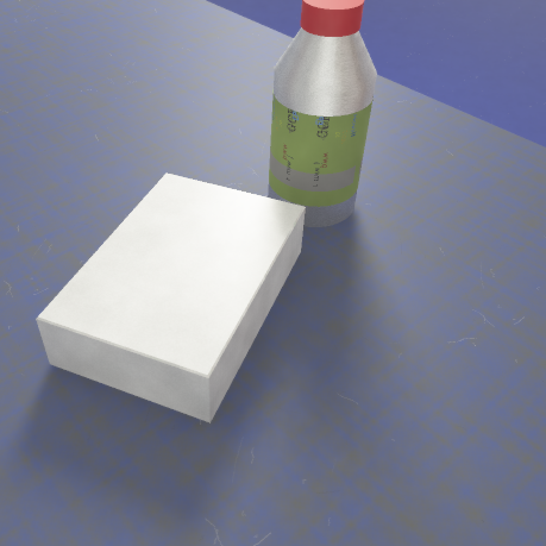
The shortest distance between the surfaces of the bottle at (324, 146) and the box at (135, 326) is 2.3cm.
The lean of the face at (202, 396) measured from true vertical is 0 deg.
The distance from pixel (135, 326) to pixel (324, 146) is 14.4cm.
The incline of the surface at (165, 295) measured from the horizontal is 0 deg.
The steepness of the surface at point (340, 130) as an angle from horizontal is 90 deg.
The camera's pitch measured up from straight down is 48 deg.
